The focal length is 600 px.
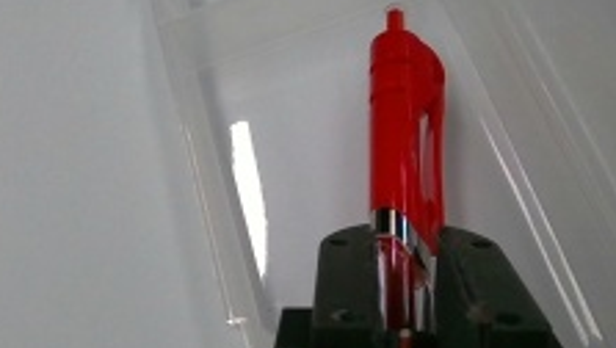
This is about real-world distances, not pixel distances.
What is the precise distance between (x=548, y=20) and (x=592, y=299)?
71mm

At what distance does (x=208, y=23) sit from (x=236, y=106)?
28 millimetres

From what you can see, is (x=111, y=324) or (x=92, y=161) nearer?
(x=111, y=324)

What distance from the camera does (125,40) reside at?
0.173m

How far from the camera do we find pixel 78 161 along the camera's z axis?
0.159 m

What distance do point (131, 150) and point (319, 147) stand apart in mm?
49

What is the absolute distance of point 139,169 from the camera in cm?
15.4

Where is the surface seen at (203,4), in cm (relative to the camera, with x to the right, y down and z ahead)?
(-2.9, -4.6, 17.3)

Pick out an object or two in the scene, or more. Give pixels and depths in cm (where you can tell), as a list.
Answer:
- pen [404,136]: 10.2 cm
- transparent box [313,78]

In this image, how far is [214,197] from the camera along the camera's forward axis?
147 millimetres

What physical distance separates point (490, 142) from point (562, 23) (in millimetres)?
38

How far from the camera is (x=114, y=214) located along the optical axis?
150 millimetres

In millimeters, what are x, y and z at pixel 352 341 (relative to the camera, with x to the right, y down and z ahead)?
(5, 19, 68)

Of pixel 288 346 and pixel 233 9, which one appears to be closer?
pixel 288 346

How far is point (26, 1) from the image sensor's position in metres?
0.187

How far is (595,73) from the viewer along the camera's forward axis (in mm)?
141

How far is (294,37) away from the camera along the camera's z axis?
0.533 ft

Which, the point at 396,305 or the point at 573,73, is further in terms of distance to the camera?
the point at 573,73
